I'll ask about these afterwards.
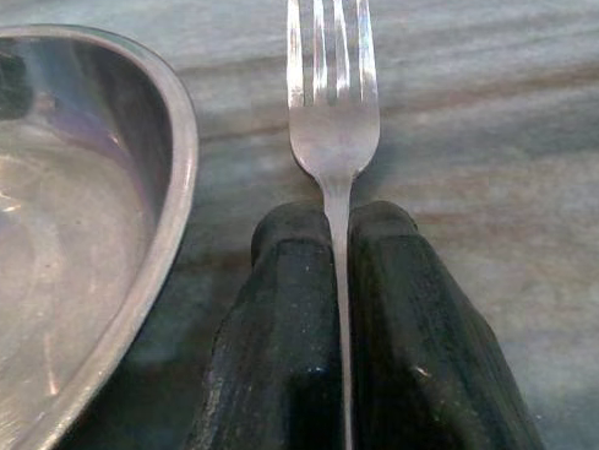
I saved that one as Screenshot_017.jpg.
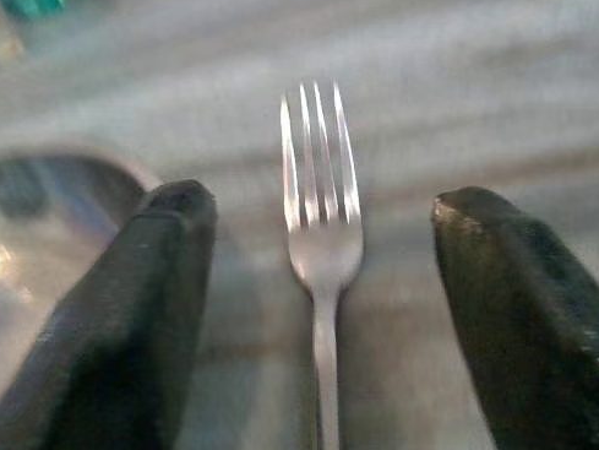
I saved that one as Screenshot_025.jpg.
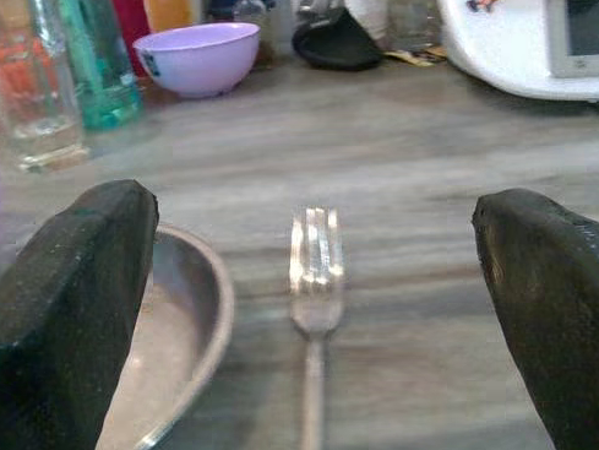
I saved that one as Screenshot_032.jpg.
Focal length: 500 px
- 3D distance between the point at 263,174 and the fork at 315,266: 5.0 inches
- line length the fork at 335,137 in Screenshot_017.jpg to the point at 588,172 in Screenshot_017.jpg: 2.3 inches
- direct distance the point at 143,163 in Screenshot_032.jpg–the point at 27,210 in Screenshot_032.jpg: 3.7 inches
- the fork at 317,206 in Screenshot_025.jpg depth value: 6.4 inches
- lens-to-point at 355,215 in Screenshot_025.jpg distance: 6.2 inches
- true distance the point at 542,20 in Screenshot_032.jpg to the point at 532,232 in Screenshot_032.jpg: 15.2 inches
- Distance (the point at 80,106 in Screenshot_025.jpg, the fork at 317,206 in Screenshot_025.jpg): 6.5 inches
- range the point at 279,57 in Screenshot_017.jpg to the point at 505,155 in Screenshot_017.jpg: 3.1 inches
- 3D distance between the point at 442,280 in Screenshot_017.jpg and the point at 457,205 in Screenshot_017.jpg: 1.7 inches
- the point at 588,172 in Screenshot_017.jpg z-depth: 4.4 inches
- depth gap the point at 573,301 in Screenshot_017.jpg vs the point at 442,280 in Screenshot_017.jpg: 0.8 inches
